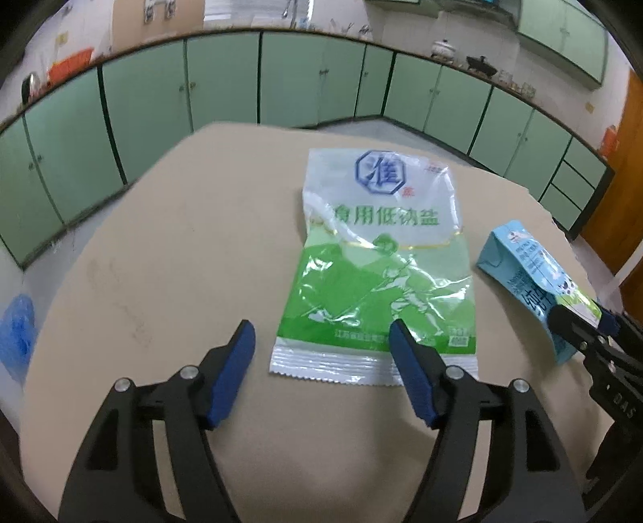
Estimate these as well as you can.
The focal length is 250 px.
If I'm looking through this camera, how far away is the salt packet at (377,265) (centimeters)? approximately 14.5cm
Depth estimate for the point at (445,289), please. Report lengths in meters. approximately 0.141m
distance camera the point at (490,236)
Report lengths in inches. approximately 6.2in
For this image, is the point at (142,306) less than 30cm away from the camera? yes
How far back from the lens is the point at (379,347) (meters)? approximately 0.120m
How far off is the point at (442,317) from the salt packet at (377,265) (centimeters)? approximately 5.0cm
